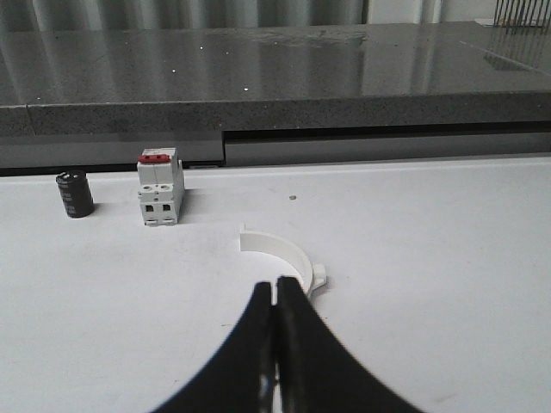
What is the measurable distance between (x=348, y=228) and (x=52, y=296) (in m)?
0.29

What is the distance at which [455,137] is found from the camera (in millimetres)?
587

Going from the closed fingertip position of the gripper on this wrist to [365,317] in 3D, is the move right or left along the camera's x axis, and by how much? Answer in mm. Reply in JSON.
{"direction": "right", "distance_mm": 72}

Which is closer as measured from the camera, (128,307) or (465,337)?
(465,337)

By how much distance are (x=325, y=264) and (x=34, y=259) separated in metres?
0.28

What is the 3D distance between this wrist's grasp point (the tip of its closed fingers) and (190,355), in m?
0.22

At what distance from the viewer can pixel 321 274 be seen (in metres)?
0.37

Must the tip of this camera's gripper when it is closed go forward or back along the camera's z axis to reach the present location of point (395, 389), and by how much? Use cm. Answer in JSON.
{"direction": "forward", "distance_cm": 17.1}

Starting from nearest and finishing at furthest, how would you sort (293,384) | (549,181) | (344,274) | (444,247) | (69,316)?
1. (293,384)
2. (69,316)
3. (344,274)
4. (444,247)
5. (549,181)

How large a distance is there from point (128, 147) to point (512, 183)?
49.7 centimetres

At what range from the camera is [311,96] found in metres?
0.54

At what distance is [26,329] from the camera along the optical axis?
1.114 feet

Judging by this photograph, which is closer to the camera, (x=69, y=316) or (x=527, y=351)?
(x=527, y=351)

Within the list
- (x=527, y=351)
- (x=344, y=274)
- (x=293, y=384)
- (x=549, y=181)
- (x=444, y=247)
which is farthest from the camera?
(x=549, y=181)

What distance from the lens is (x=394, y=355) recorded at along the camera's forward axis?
311 mm

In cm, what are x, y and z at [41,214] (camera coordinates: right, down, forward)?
(-26.5, 2.1, 49.0)

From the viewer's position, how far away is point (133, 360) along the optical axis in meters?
0.31

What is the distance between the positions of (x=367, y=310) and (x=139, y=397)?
18.3cm

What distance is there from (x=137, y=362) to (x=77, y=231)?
0.20 m

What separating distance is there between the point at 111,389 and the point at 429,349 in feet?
0.75

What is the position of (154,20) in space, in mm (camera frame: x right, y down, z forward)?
(-283, -423, 1025)

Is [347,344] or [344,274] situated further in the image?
[344,274]

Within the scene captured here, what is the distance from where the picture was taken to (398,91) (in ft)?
1.80

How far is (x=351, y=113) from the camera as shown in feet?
1.77

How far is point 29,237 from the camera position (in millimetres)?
451

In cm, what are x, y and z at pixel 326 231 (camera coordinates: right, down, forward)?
(5.8, 3.7, 45.2)

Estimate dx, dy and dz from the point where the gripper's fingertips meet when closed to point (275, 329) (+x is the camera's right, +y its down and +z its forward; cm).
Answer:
(-0.2, -0.3, -2.3)
